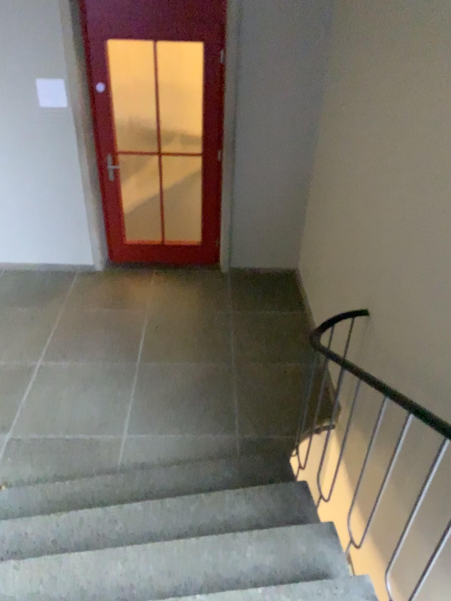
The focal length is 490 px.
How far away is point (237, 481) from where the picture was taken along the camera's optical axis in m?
2.71

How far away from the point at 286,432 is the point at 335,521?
0.88 meters

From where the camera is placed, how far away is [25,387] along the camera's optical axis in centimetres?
347

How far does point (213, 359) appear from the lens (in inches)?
150

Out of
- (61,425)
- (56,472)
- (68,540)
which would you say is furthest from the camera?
(61,425)

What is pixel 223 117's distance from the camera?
4.03m

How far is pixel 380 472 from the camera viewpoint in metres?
2.50

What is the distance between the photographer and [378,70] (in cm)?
263

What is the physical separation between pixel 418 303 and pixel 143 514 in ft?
5.37

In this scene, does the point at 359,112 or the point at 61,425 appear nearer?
the point at 359,112

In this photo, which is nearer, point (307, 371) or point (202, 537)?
point (202, 537)

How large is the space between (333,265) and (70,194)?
239cm

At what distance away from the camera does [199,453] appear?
303 centimetres

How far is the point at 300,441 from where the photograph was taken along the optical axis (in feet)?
9.16

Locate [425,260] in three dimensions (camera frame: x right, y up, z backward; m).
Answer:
(0.84, 0.14, -2.05)

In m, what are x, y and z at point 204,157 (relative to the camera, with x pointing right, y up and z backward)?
(-0.18, 1.22, -4.38)

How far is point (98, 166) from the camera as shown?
4.33 m

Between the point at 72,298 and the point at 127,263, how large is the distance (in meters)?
0.69

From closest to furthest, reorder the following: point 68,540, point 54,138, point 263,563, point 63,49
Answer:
point 263,563
point 68,540
point 63,49
point 54,138

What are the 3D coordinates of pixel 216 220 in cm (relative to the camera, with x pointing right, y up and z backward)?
(-8, 69, -465)

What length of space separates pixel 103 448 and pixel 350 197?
87.6 inches

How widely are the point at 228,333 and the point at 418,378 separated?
6.91 feet

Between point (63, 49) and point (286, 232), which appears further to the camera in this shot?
point (286, 232)
